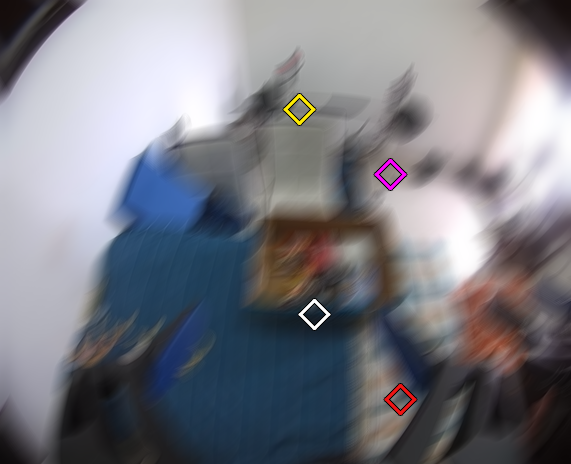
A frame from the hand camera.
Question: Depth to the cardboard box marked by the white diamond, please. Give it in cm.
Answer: 49.6 centimetres

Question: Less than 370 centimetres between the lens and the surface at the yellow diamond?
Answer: yes

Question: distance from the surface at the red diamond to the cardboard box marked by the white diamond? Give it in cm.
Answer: 33.2 centimetres

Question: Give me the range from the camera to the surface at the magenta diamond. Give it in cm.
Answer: 212.7 centimetres

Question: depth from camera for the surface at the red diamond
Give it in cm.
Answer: 38.7 centimetres

